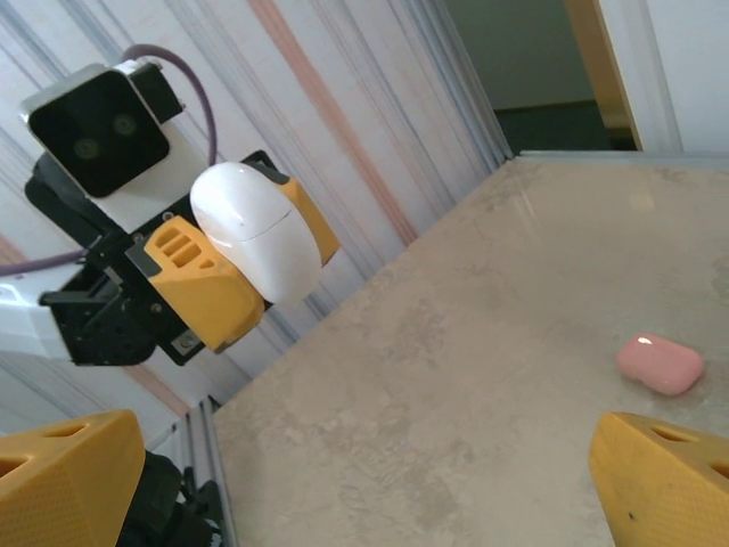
For this image, determine the depth of the white case seen at (257, 227). In mm, please. Digits only.
=> 122
How far apart, point to point, are the white case seen at (257, 227) and point (573, 94)? In mm, please. Digits only.
=> 3094
What's the range from the camera to point (452, 180)? In mm, please. Digits only.
=> 891
Is point (255, 368) nearer to the camera than point (337, 530), or the other way round?
=> point (337, 530)
Compute the depth of point (277, 148) in camera coordinates. In mm, please. Digits only.
=> 745
Who is nearer to the camera, point (365, 528) or point (567, 127)?
=> point (365, 528)
Camera-to-point (573, 94) range? In mm, please. Digits only.
=> 2712
Give me the direct distance from point (365, 528) to point (277, 148). In mm, please. Digits only.
=> 574
